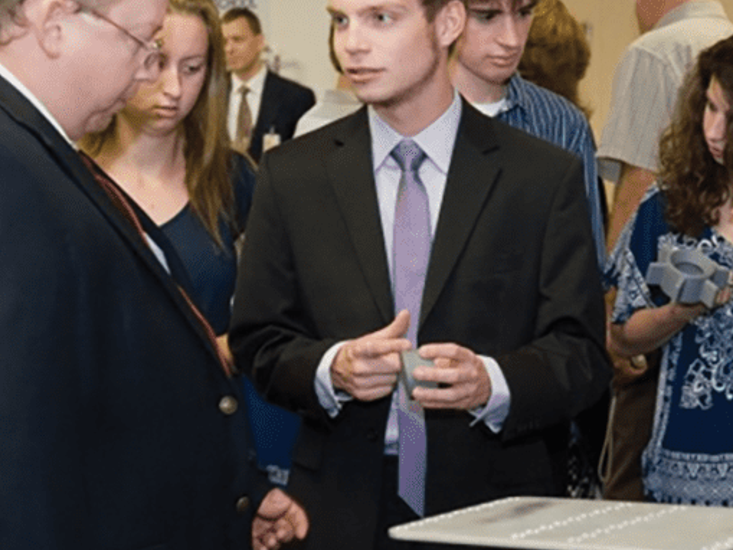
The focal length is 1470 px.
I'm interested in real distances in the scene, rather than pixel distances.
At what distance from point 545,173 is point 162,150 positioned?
878 millimetres

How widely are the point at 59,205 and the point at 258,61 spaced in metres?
5.30

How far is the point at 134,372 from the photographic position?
5.03 ft

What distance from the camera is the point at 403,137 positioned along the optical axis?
222 centimetres

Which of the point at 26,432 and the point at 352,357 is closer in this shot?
the point at 26,432

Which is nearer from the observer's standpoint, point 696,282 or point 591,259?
point 696,282

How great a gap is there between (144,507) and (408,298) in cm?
71

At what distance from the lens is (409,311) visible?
213 cm

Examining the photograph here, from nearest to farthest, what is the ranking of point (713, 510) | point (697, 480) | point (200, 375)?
1. point (713, 510)
2. point (200, 375)
3. point (697, 480)

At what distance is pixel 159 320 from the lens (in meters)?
1.56

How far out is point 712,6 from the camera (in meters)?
4.22

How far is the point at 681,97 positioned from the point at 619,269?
350 mm

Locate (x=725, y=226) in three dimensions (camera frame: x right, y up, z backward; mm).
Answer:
(603, 81, -2452)

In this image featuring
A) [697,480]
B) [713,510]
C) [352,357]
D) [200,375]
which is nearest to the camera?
[713,510]

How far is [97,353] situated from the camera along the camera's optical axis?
4.92ft

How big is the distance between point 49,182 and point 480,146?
88 cm

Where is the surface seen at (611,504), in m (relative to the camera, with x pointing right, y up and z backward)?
(0.23, -0.22, -1.39)

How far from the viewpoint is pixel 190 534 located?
1.61m

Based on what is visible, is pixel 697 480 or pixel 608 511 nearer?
pixel 608 511

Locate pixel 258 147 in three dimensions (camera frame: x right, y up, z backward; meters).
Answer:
(-0.46, 0.55, -6.35)

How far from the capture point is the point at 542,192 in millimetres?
2179

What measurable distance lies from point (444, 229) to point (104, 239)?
73 cm

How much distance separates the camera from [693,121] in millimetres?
2564
